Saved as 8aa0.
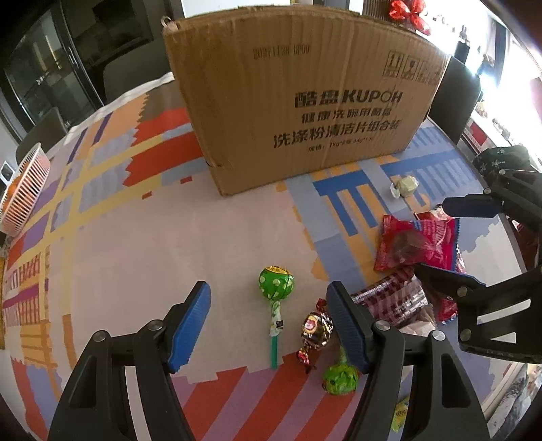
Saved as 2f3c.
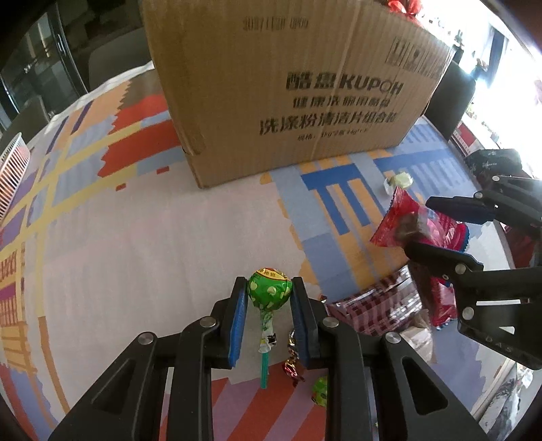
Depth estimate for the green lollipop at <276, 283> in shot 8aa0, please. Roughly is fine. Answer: 5 inches, roughly.
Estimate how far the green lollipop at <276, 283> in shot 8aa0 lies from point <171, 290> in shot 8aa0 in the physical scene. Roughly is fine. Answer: ~4 inches
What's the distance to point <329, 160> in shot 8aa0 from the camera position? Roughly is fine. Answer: Its depth is about 7 inches.
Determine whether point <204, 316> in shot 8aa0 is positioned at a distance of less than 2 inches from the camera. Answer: no
